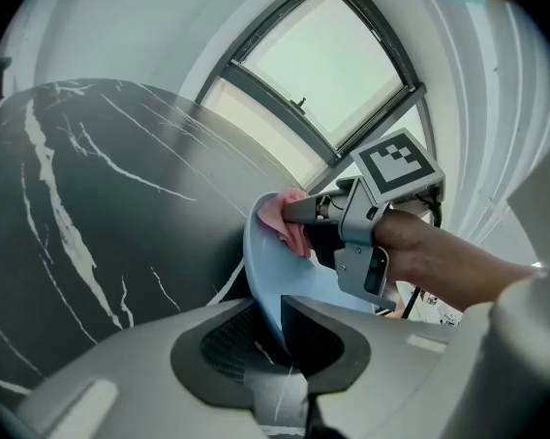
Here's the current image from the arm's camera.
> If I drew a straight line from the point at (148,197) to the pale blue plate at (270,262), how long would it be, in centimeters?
13.9 cm
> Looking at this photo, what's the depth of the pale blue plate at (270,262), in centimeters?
15.7 cm
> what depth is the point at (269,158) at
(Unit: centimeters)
48.3 cm
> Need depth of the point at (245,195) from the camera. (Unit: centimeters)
22.2 cm
